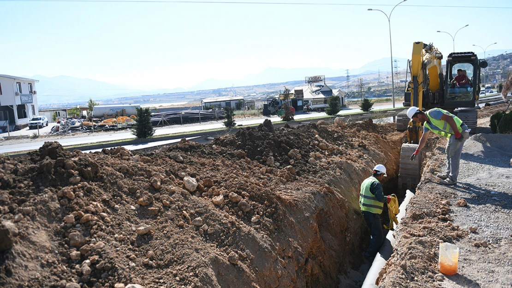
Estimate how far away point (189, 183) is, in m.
6.953
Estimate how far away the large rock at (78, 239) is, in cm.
488.3
